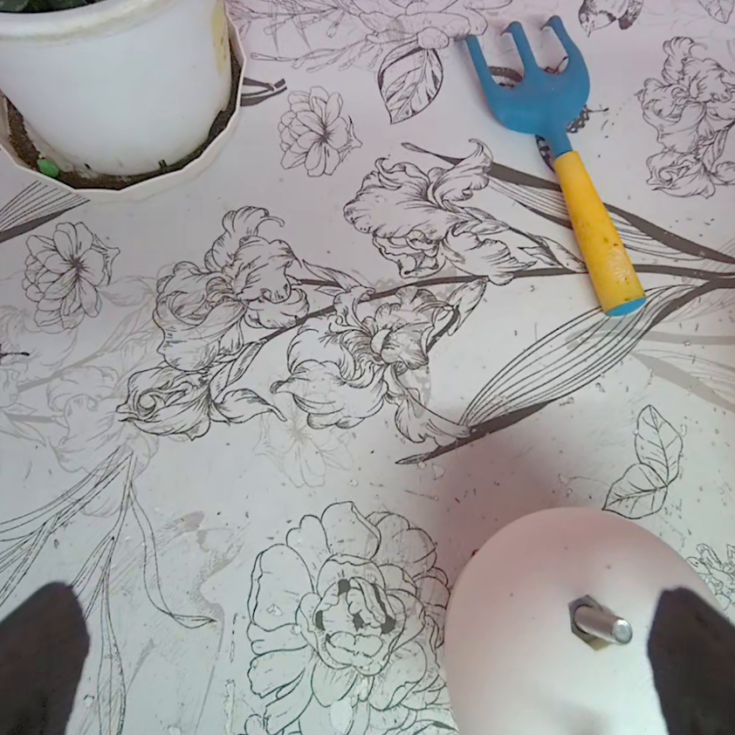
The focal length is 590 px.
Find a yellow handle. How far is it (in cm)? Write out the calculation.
Location: (617, 282)
Edges: (564, 153), (628, 312)
Span in pixels = √((628 - 564)² + (312 - 153)²) = 171 px
True span ≈ 10.4 cm
Depth = focal length · true span / span in pixels = 590 · 10.4 / 171 = 35.9 cm
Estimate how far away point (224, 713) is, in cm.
28.4
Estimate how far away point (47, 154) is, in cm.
37.2
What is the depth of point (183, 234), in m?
0.37
